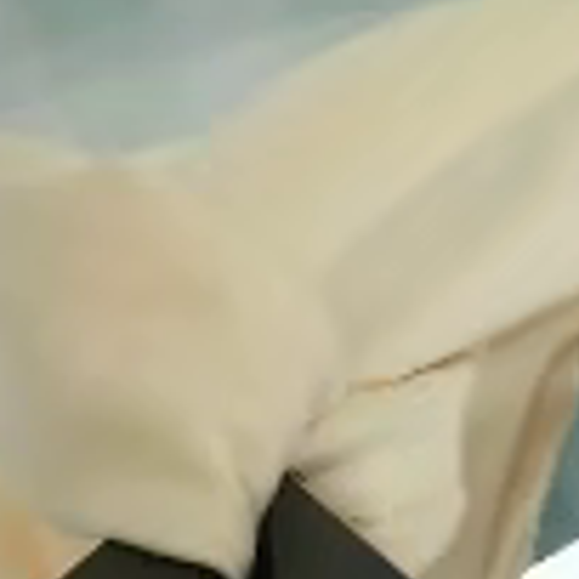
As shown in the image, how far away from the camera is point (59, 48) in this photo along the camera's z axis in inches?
15.33

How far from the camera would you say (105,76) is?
39.6 centimetres

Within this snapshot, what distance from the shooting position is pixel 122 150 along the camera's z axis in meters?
0.40

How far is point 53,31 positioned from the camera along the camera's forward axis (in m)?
0.39

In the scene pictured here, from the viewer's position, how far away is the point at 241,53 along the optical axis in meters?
0.42

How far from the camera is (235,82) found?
416 millimetres

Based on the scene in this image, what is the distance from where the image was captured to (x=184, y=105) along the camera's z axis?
407 mm

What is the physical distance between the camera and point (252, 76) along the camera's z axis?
418 mm

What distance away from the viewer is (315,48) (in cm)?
43.0
